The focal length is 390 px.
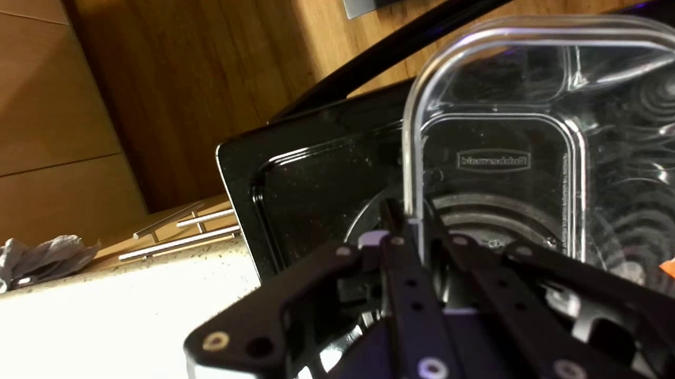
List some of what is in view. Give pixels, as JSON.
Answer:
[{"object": "clear dish", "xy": [543, 152]}]

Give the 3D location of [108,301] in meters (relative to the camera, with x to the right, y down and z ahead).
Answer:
(-0.243, 0.118, 0.407)

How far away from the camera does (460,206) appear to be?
23.2cm

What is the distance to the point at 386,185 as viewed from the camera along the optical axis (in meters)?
0.256

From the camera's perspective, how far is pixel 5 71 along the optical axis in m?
0.981

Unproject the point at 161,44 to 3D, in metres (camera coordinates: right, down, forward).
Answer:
(-0.582, -0.476, 1.260)

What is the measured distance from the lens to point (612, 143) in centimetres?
21.0

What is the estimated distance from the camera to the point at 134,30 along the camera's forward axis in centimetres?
126.8

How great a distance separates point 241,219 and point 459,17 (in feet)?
0.709

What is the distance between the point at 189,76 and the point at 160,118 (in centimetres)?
18.9

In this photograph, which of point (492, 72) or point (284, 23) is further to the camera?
point (284, 23)

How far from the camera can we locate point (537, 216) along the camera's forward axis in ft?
0.743

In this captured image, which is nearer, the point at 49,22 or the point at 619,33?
the point at 619,33

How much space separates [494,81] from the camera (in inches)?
7.63

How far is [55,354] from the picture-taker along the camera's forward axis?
0.448 metres

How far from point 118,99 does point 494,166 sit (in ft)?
4.753

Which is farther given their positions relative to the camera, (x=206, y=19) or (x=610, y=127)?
(x=206, y=19)

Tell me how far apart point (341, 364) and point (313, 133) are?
0.616 feet
